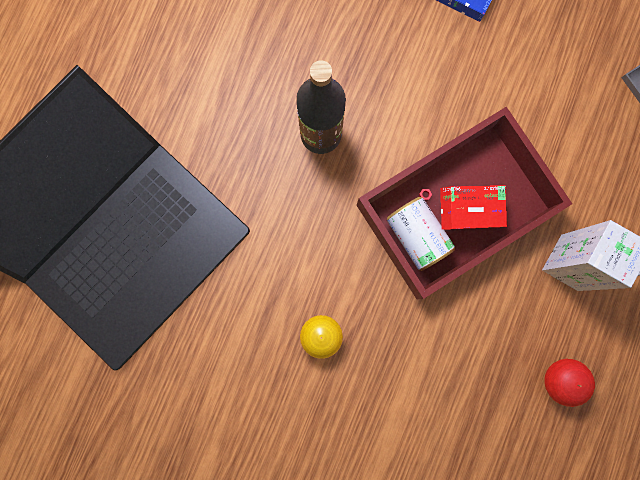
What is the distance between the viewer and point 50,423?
3.507ft

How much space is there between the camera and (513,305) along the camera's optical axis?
1089 millimetres

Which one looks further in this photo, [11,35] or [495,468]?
[11,35]

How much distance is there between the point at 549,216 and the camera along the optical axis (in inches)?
40.58

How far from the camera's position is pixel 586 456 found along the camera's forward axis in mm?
1061

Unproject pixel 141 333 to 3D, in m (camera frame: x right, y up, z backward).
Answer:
(-0.313, -0.164, -1.073)

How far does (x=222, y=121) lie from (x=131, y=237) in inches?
10.51

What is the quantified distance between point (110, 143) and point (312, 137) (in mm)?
345

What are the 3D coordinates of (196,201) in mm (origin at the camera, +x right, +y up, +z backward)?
(-221, 69, -1098)

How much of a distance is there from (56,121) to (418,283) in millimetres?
636

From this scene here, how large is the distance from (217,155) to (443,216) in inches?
16.56

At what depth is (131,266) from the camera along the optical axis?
1.08 metres

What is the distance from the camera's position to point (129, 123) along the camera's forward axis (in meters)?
1.05

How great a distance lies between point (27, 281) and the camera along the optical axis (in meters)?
1.08

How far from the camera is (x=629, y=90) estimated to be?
1.13 metres
